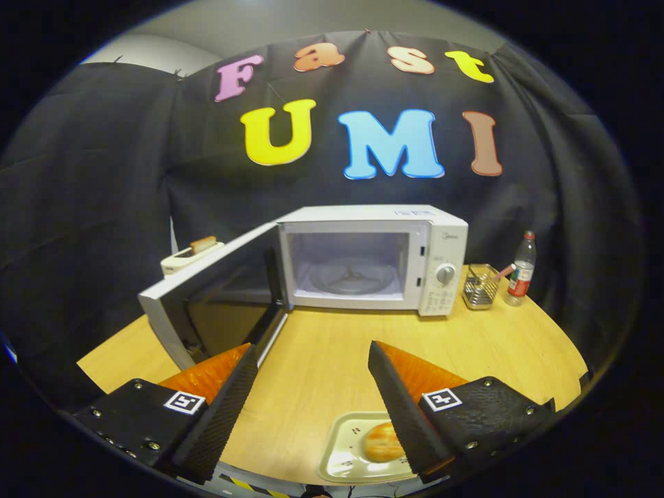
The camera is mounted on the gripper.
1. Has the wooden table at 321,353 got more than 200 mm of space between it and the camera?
Yes.
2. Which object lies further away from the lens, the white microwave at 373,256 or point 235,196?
Point 235,196.
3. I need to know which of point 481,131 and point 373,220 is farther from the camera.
Point 481,131.
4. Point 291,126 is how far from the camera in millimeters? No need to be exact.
715 mm.
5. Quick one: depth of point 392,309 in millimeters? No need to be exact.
475 mm.
